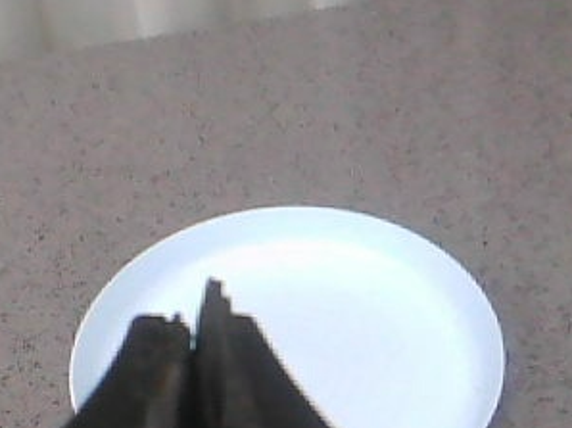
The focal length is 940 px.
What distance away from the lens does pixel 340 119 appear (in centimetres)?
58.6

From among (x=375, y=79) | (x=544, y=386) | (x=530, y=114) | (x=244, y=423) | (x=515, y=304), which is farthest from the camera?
(x=375, y=79)

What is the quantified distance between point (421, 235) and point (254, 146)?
128mm

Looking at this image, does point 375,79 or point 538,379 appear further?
point 375,79

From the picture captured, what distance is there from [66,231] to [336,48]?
0.792 feet

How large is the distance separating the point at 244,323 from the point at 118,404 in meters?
0.025

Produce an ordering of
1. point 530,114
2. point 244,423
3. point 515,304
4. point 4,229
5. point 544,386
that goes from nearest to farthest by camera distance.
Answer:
point 244,423 → point 544,386 → point 515,304 → point 4,229 → point 530,114

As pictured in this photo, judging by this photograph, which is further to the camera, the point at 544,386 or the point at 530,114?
the point at 530,114

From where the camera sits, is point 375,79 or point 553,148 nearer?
point 553,148

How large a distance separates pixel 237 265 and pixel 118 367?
381 millimetres

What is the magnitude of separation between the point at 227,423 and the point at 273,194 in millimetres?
444

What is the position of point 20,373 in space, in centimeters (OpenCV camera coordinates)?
(-12.6, 7.6, 44.2)

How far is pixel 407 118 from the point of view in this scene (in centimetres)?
58.0

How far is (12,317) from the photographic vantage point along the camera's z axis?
18.58 inches

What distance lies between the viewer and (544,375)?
416mm

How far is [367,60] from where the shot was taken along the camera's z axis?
2.098ft

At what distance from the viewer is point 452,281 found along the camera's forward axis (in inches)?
17.43

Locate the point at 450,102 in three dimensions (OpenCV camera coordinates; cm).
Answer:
(10.0, -6.9, 58.9)

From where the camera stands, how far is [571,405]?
0.402 metres

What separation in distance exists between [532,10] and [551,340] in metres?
0.315

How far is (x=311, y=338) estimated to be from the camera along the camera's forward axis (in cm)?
44.3

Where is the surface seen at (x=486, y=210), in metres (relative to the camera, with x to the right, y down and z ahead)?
(0.104, -0.002, 0.504)

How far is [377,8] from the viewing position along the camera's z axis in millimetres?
699
